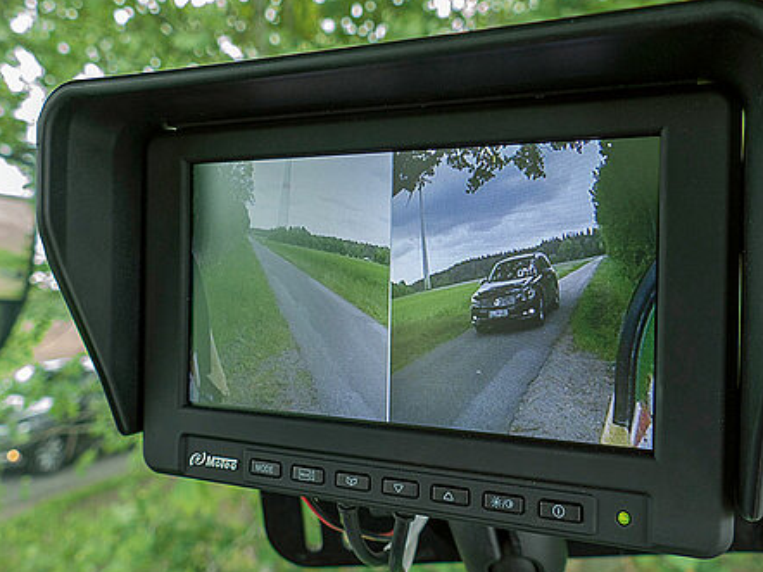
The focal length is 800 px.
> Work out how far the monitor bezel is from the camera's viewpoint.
23.3cm or so.
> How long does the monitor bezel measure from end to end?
Best guess, 18.0cm.
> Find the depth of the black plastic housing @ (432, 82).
I'd estimate 25.2cm.
